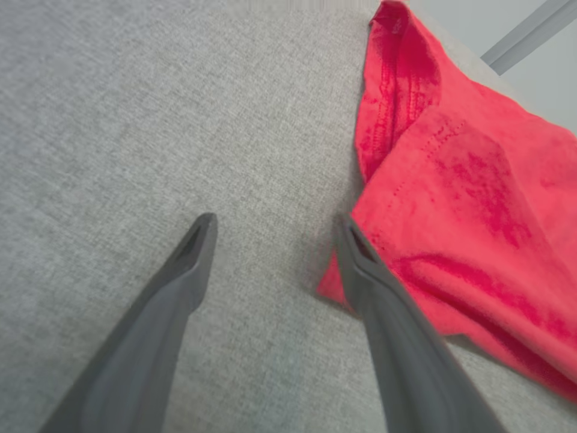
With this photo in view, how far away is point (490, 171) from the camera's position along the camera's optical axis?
154 millimetres

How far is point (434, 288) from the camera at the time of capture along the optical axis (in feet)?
0.429

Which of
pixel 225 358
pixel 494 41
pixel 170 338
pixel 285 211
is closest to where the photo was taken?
pixel 170 338

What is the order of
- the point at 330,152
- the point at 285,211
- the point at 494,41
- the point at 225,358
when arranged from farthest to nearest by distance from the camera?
the point at 494,41
the point at 330,152
the point at 285,211
the point at 225,358

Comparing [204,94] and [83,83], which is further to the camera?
[204,94]

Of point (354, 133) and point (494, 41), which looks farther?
point (494, 41)

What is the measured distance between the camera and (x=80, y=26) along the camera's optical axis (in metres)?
0.101

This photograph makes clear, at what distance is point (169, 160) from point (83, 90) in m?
0.038

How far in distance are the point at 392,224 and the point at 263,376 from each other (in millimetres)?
74

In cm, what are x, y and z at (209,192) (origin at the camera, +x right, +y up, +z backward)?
(-2.8, 0.9, -10.5)

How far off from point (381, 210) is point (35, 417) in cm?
12.8

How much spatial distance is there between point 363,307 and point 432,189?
85 millimetres

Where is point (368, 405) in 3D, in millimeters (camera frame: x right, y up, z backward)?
(28, -68, -108)

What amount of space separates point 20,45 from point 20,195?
2.22 inches

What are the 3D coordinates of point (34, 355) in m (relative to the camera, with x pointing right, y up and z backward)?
(-0.066, -0.037, -0.071)

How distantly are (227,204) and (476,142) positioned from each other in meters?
0.128

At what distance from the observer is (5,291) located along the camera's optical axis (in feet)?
0.233

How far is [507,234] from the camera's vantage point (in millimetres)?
156

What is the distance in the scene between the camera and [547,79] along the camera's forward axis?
646 millimetres

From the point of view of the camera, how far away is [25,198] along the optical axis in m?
0.078

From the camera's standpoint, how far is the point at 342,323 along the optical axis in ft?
0.369

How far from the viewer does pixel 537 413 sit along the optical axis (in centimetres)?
14.4

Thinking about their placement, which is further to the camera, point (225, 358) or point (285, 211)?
point (285, 211)
